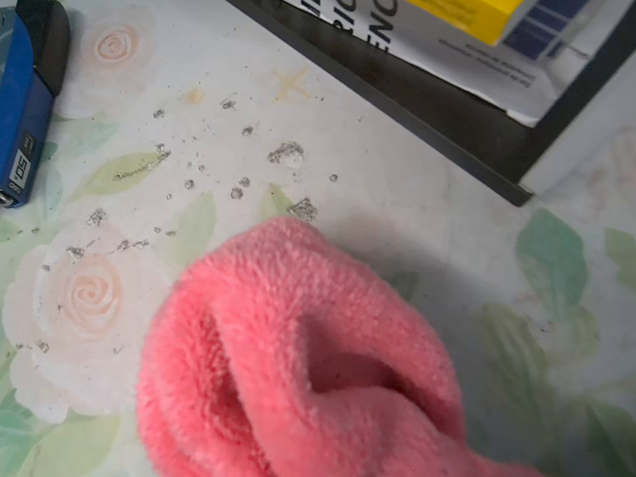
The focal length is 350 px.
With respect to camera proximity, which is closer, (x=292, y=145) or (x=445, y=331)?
(x=445, y=331)

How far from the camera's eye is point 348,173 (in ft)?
0.697

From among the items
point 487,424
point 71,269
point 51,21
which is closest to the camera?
point 487,424

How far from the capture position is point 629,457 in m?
0.164

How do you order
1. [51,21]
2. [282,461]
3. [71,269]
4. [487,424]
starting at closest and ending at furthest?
1. [282,461]
2. [487,424]
3. [71,269]
4. [51,21]

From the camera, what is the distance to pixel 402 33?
0.213 m

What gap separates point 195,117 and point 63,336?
0.495 feet

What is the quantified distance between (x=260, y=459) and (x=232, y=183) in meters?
0.168

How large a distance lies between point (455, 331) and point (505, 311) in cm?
2.5

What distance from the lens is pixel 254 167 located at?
0.701ft

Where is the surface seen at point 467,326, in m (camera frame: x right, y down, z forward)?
(0.071, 0.041, 0.183)

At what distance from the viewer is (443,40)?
201 mm

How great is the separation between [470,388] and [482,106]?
0.454 feet

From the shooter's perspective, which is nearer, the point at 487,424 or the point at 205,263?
the point at 205,263

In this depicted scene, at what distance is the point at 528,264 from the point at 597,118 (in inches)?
2.55

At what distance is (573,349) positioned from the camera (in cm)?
18.0

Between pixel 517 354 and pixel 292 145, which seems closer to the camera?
pixel 517 354

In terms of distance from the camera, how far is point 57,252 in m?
0.194

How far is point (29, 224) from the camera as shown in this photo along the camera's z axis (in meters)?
0.200

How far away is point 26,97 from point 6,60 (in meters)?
0.028

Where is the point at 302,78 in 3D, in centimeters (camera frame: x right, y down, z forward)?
(-1.2, -9.4, 23.6)

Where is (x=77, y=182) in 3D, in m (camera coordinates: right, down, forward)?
(-0.158, -0.035, 0.210)

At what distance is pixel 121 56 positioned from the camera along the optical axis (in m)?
0.245
